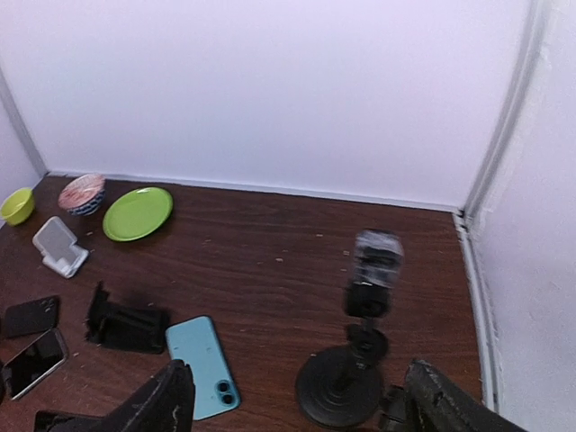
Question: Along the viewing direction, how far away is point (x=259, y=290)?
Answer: ~18.1 inches

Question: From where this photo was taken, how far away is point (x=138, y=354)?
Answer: ~14.9 inches

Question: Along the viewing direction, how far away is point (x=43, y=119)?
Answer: ~24.3 inches

